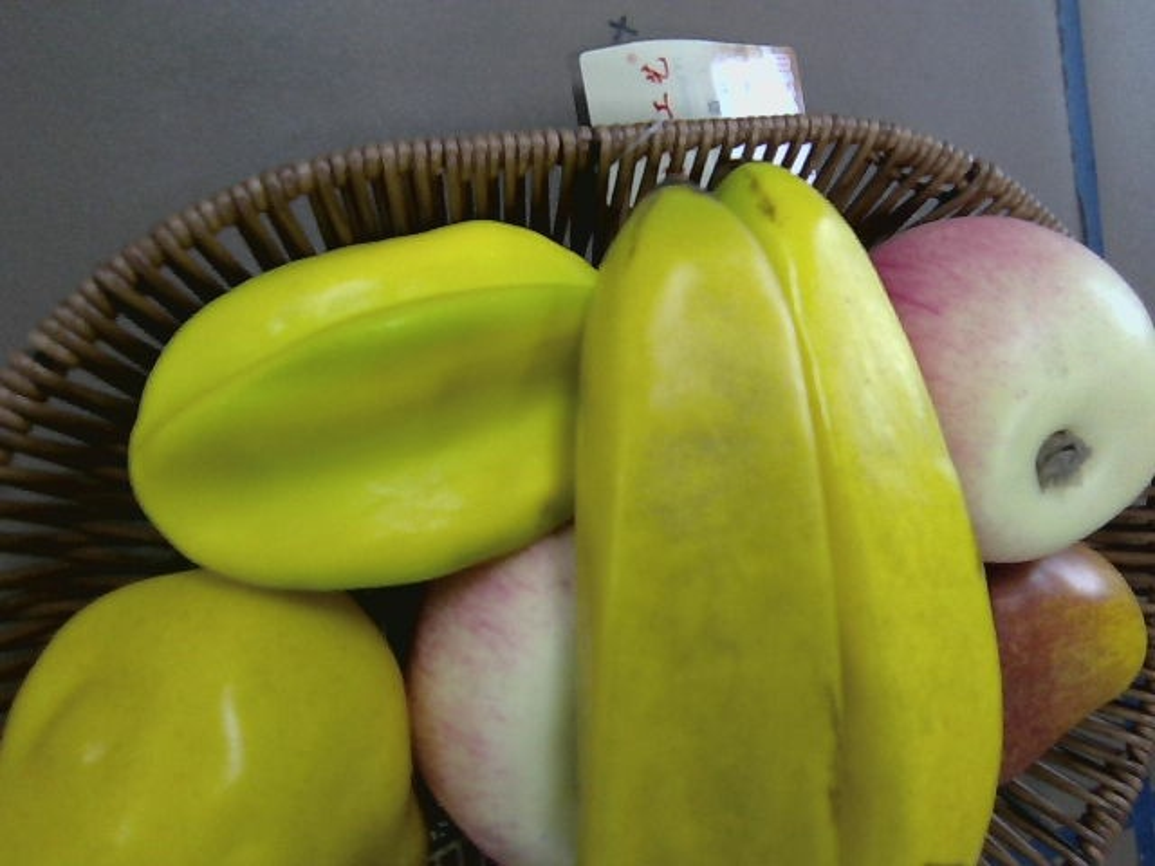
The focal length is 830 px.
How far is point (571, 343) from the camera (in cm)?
15.6
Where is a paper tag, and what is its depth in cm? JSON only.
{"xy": [656, 80], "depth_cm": 22.3}
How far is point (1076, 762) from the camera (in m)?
0.242
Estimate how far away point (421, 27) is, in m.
0.215
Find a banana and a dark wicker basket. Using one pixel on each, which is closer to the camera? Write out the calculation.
Banana: pixel (708, 623), depth ~ 12.3 cm
Dark wicker basket: pixel (78, 536), depth ~ 17.0 cm
Compare the depths: 12.3 < 17.0
Closer: banana
